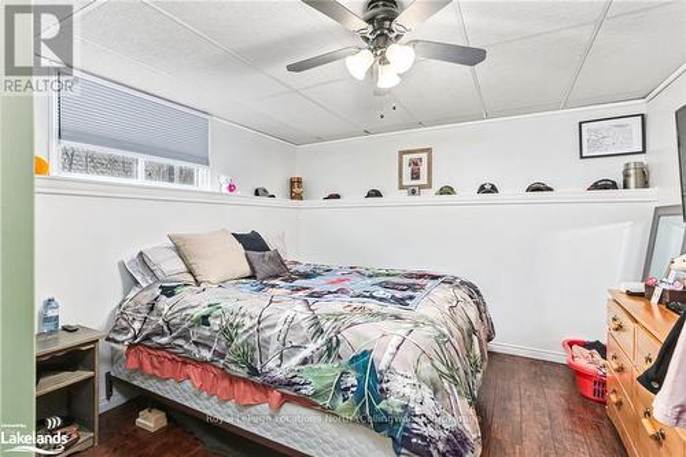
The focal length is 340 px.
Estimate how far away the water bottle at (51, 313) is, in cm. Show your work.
Endpoints: (50, 297), (50, 332)
Physical size ~ 21.1 cm
Size in pixels = 332 - 297 = 35 px
Depth = focal length * physical size / size in pixels = 340 * 21.1 / 35 = 205.0 cm
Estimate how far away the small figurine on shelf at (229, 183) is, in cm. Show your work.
Endpoints: (227, 175), (227, 193)
Physical size ~ 19.0 cm
Size in pixels = 193 - 175 = 18 px
Depth = focal length * physical size / size in pixels = 340 * 19.0 / 18 = 358.9 cm
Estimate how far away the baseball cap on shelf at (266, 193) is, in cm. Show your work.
Endpoints: (253, 193), (275, 195)
Physical size ~ 25.7 cm
Size in pixels = sqrt((275 - 253)**2 + (195 - 193)**2) = 22 px
Depth = focal length * physical size / size in pixels = 340 * 25.7 / 22 = 397.2 cm
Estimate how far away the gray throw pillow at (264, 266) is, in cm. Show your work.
Endpoints: (249, 265), (286, 265)
Physical size ~ 31.6 cm
Size in pixels = 286 - 249 = 37 px
Depth = focal length * physical size / size in pixels = 340 * 31.6 / 37 = 290.4 cm
